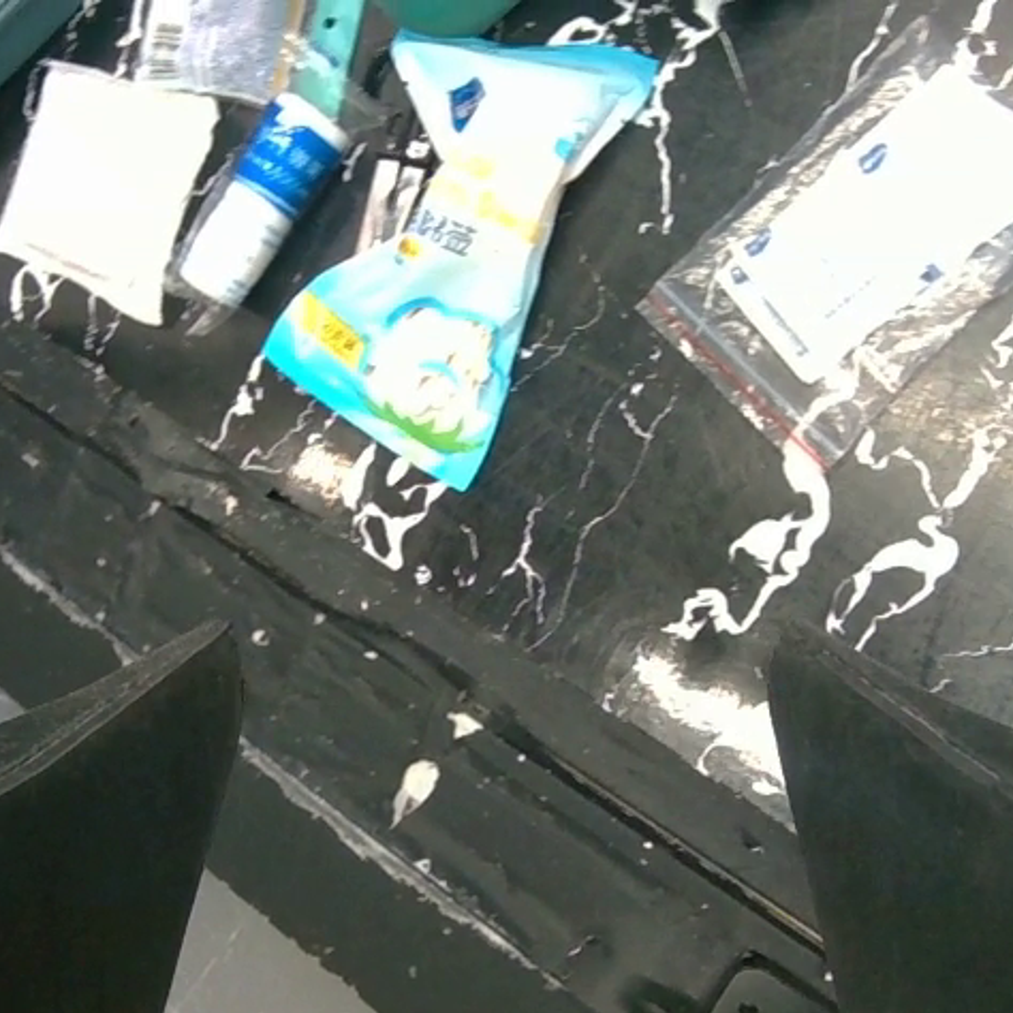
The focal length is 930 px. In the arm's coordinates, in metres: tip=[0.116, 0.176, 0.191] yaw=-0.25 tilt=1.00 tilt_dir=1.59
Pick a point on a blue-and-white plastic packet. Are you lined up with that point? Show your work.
Blue-and-white plastic packet: pixel (396, 332)
Spot straight below the gripper: (700, 611)
Error right in the image ≈ -0.101 m
Error up in the image ≈ 0.099 m
Image right, in the arm's axes = (cos(yaw), sin(yaw)) = (cos(-0.25), sin(-0.25)) = (0.969, -0.247)
Image up, in the arm's axes = (-sin(yaw), cos(yaw)) = (0.247, 0.969)
Move = error right × image right + error up × image up = -0.101 × (0.969, -0.247) + 0.099 × (0.247, 0.969) = (-0.073, 0.121) m
Target = tip + move = (0.116, 0.176) + (-0.073, 0.121) = (0.043, 0.297) m
Length of the move = √((-0.073)² + 0.121²) = 0.141 m
Lined up (within 0.02 m)? 0.141 ≥ 0.02, so no
